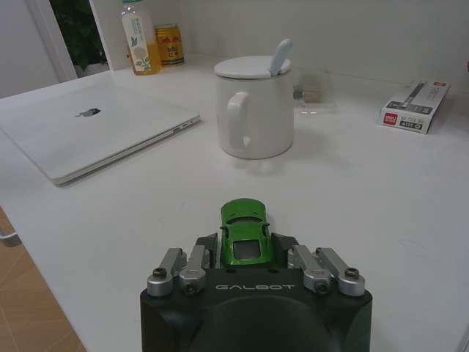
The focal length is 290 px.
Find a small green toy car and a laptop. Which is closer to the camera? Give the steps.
Small green toy car: at (243, 229), depth ≈ 20.8 cm
Laptop: at (96, 128), depth ≈ 40.7 cm
Compare the depths: 20.8 < 40.7
Closer to the camera: small green toy car
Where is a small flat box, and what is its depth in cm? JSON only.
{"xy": [415, 106], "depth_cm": 36.3}
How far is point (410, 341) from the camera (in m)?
0.163
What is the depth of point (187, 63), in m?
0.730
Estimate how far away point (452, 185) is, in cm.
26.9
